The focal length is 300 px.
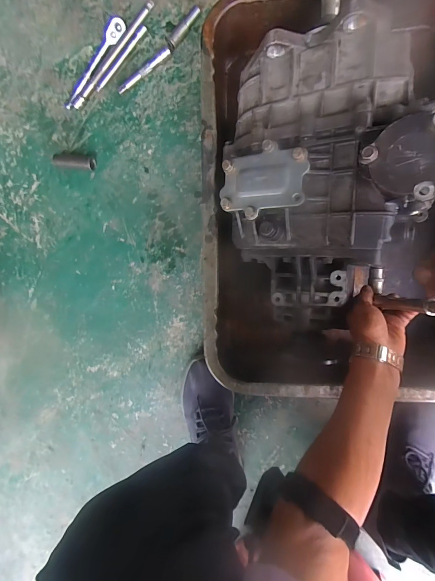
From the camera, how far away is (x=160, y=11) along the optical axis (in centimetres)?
57.9

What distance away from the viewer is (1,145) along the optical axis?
24.76 inches

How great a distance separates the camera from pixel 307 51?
39.2cm

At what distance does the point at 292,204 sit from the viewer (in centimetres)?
39.6

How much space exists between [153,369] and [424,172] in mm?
539

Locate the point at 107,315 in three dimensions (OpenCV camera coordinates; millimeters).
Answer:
(-226, 51, 616)

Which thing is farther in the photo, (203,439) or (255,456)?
(255,456)

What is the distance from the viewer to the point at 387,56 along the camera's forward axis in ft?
1.172

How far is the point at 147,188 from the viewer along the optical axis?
599mm

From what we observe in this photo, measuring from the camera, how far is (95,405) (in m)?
0.627

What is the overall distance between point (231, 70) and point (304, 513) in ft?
2.220

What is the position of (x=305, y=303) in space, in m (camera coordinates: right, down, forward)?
(0.129, 0.019, 0.438)

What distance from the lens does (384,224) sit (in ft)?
1.227

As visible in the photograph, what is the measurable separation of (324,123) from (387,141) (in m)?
0.096

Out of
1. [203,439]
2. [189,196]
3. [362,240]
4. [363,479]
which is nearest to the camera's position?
[363,479]

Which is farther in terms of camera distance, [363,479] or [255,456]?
[255,456]

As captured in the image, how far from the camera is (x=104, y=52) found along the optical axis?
58.0cm

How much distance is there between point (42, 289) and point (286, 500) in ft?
1.963

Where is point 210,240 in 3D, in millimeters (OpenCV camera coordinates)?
(-11, -80, 480)

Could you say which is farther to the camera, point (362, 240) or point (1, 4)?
point (1, 4)

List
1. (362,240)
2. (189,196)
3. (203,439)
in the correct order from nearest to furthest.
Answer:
(362,240), (203,439), (189,196)

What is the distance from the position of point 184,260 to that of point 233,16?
409mm

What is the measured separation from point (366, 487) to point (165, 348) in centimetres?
41.1
